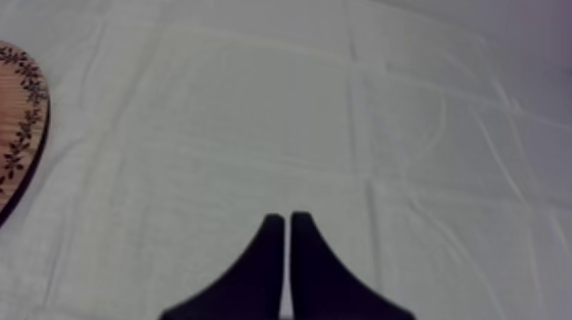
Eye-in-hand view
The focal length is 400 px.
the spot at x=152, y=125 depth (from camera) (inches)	13.6
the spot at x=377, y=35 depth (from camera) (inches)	20.9
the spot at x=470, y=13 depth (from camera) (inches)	23.6
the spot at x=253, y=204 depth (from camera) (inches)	12.3
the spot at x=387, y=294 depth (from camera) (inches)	11.1
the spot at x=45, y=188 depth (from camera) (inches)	11.1
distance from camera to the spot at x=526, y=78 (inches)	22.2
